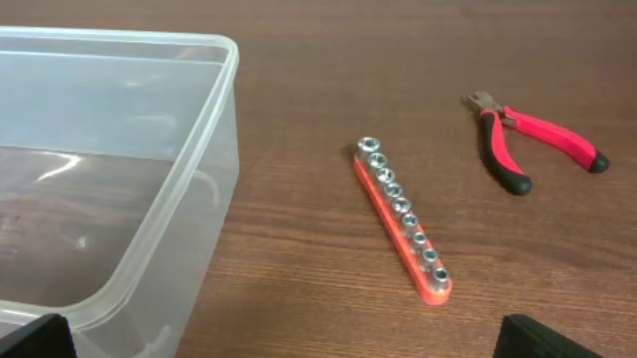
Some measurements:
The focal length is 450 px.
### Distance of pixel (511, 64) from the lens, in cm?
42.1 cm

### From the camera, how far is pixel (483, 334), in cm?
24.0 cm

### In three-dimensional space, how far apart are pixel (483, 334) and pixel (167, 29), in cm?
43.0 cm

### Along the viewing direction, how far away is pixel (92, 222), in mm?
290 mm

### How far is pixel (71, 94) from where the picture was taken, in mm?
307 mm

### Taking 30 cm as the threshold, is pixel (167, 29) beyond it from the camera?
Yes

